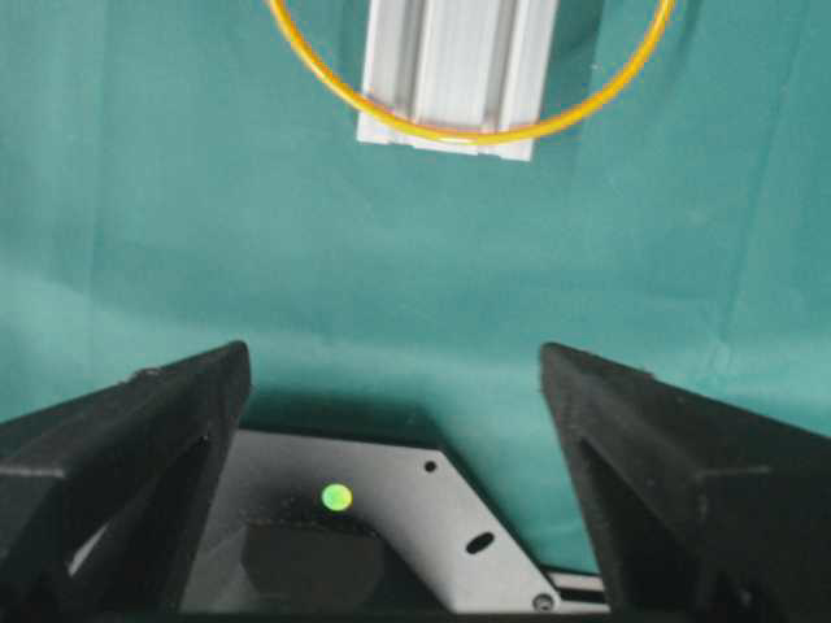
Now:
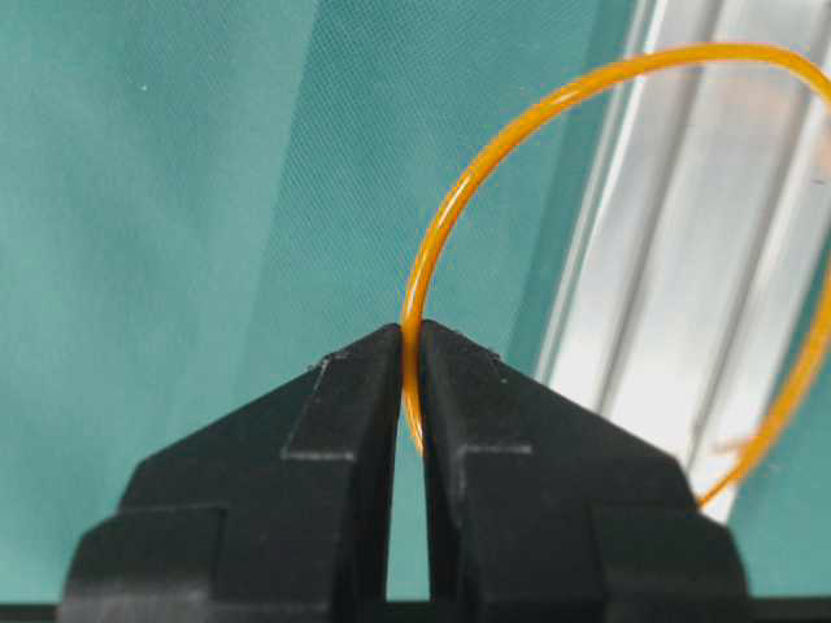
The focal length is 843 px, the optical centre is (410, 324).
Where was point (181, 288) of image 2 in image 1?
out of view
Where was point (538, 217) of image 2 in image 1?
out of view
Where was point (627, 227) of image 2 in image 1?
out of view
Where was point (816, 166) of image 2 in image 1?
out of view
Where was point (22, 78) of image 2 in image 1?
out of view
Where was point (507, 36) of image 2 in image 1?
out of view
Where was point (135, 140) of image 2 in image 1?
out of view
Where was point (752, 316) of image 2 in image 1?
out of view
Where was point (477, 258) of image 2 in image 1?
out of view
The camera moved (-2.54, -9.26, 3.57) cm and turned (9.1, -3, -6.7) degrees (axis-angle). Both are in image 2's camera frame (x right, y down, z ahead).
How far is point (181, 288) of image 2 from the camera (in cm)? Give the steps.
Match in image 1: out of view, so can't triangulate
Depth by eye ≈ 26.1 cm
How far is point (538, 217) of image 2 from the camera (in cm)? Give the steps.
Match in image 1: out of view, so can't triangulate
Depth by eye ≈ 25.4 cm
